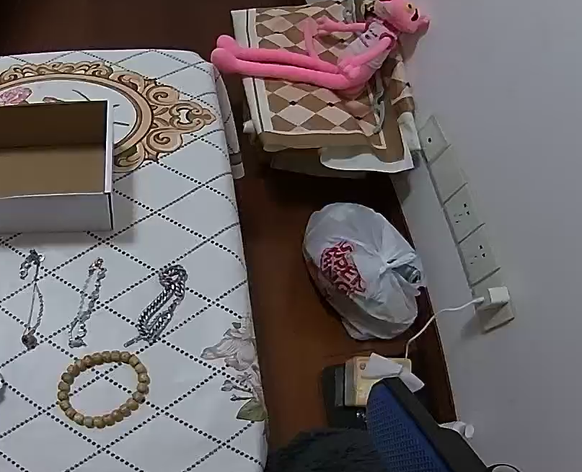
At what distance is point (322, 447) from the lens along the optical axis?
1.243 ft

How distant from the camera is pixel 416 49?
0.917 m

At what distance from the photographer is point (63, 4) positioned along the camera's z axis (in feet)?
3.998

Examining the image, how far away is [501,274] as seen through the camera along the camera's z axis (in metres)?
0.750

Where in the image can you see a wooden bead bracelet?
(104,385)

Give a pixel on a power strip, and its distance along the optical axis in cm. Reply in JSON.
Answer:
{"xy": [464, 225], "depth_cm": 84.1}

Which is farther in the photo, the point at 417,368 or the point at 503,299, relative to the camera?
the point at 417,368

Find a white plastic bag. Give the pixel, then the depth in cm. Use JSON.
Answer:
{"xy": [365, 268], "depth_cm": 81.9}

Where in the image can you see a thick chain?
[162, 305]

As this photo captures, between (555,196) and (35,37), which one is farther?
(35,37)

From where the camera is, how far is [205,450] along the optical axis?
35.7cm

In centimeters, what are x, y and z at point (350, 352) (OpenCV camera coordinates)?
(13.3, 24.6, 93.0)

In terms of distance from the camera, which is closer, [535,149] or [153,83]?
[153,83]

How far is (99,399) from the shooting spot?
34.8 cm

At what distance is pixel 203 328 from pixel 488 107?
2.145ft

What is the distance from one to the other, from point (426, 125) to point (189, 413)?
0.791 m

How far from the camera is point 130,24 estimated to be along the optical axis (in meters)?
1.241

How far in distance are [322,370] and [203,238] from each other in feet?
1.786

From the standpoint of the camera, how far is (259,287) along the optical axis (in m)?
0.941

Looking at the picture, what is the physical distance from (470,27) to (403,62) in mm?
240

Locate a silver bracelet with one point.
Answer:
(88, 301)

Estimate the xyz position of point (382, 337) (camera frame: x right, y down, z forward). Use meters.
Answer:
(0.204, 0.214, 0.934)

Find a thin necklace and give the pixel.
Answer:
(36, 301)
